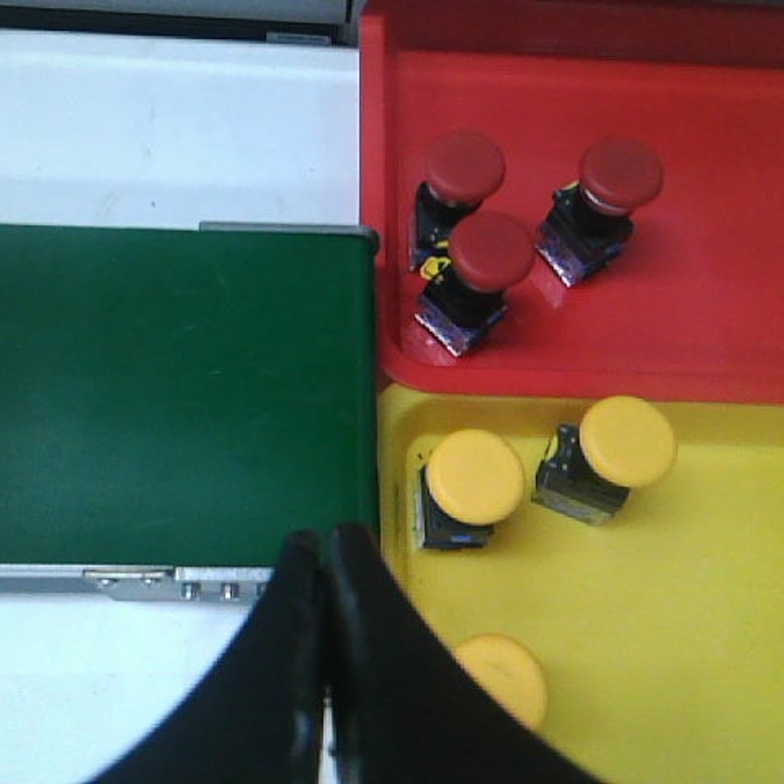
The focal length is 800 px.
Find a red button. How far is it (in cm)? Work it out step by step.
Pixel: (464, 162)
Edges: (427, 167), (505, 167)
Apparent size = 505 - 427 = 78 px
True size ≈ 3.5 cm
Depth = focal length · true size / apparent size = 800 · 3.5 / 78 = 35.9 cm
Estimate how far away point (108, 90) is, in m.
0.471
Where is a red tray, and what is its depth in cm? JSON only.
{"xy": [722, 306], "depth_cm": 42.7}
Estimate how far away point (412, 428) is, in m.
0.378
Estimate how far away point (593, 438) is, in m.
0.316
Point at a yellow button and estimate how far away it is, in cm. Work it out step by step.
Pixel: (476, 472)
Edges: (427, 476), (523, 476)
Apparent size = 523 - 427 = 96 px
True size ≈ 3.7 cm
Depth = focal length · true size / apparent size = 800 · 3.7 / 96 = 30.8 cm
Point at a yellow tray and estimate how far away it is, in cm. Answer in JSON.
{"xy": [685, 624], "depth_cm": 36.3}
